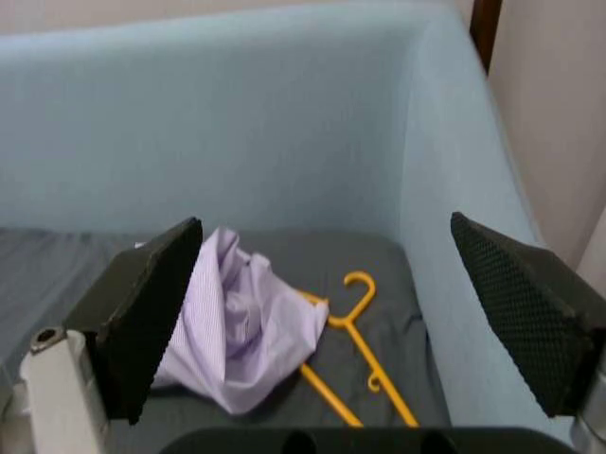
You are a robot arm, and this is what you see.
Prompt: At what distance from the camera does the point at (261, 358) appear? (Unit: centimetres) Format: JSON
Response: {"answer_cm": 43.5}

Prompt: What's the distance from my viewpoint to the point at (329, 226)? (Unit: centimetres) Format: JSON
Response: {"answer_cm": 75.0}

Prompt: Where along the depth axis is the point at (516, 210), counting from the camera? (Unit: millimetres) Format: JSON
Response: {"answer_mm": 338}

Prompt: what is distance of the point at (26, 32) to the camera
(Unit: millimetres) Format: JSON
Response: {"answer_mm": 804}

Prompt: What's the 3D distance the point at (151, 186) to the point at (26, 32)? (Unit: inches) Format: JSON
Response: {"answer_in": 18.3}

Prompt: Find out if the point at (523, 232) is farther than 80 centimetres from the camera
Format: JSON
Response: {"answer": false}

